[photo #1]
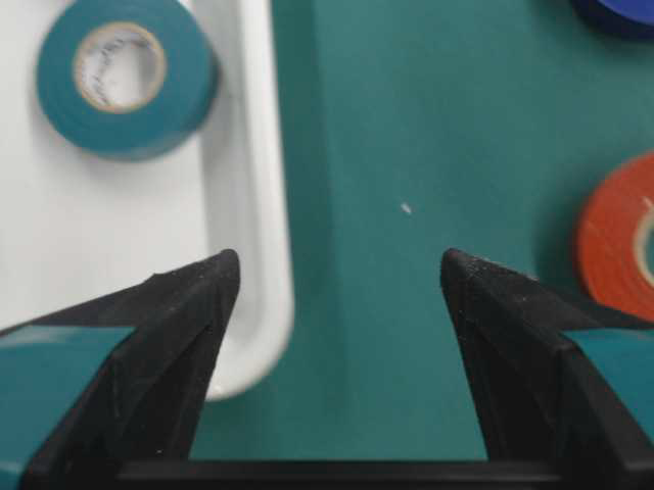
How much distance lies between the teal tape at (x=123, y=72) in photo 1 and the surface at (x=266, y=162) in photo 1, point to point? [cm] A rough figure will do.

~9cm.

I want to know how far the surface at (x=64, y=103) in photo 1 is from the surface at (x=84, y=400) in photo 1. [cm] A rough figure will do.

~22cm.

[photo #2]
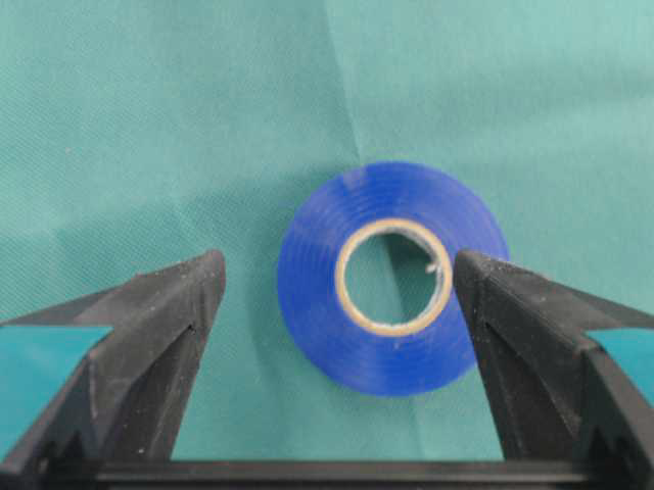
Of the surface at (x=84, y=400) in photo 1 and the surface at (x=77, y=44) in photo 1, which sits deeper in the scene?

The surface at (x=77, y=44) in photo 1.

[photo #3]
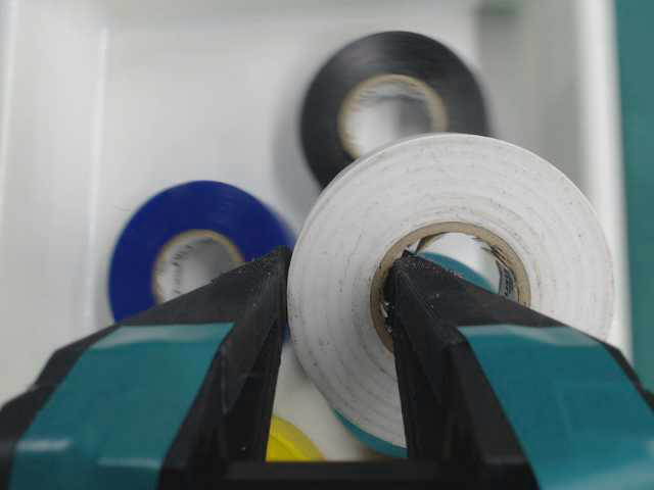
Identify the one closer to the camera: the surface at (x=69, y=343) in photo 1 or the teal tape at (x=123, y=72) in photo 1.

The surface at (x=69, y=343) in photo 1.

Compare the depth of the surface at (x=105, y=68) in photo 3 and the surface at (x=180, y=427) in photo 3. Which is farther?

The surface at (x=105, y=68) in photo 3.

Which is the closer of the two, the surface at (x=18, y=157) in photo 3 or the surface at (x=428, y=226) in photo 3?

The surface at (x=428, y=226) in photo 3.

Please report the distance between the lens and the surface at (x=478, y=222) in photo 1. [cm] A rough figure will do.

~26cm.

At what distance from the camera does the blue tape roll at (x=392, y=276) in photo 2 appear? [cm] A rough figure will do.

~22cm.

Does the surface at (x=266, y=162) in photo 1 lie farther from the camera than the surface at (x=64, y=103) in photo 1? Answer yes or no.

No.

